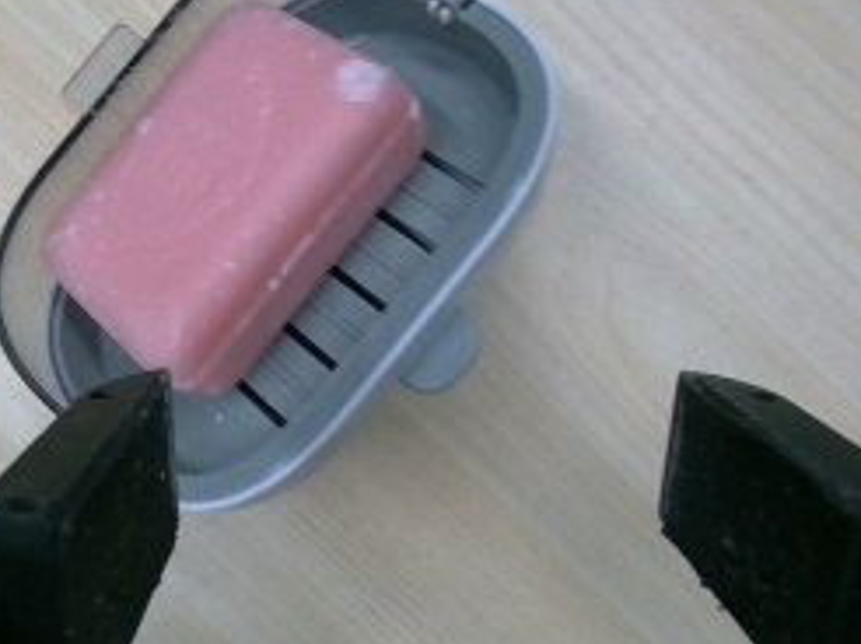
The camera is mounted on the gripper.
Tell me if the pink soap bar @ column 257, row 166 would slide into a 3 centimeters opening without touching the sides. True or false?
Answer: false
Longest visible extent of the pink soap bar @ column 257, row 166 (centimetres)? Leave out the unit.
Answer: 7.6
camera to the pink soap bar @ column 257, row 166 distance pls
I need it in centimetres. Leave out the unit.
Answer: 15.5
